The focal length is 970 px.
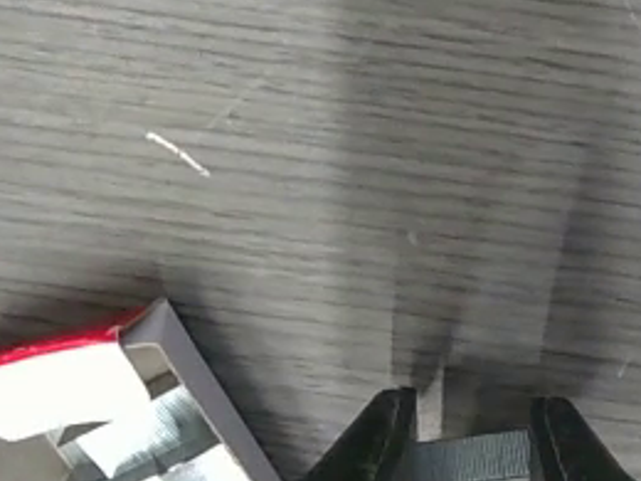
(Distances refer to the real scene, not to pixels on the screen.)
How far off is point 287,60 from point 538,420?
0.189 ft

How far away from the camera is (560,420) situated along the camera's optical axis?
4.83 inches

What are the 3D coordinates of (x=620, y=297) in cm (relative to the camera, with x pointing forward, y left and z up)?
(13.6, -4.3, -0.8)

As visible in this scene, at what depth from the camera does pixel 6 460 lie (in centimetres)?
16.7

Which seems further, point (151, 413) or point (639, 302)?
point (151, 413)

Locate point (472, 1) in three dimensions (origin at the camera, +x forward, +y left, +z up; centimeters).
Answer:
(12.0, -1.9, 3.0)

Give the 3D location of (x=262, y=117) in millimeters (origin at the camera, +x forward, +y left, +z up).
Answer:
(135, 7, 17)

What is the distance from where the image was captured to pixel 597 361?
0.469 feet

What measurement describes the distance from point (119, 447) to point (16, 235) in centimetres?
3.9

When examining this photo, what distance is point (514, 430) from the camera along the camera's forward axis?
0.153 meters

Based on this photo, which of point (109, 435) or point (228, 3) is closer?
point (228, 3)

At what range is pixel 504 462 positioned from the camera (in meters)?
0.149

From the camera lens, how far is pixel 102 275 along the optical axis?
0.511 ft

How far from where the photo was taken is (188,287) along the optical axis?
0.153 metres

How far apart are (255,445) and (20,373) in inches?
1.53

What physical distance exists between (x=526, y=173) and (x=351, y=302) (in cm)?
3.4

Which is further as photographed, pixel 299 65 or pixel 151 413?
pixel 151 413

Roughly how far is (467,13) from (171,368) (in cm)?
6.9

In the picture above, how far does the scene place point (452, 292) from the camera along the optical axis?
0.143 m

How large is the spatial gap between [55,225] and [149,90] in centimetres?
2.9

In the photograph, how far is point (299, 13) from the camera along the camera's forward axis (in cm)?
12.6
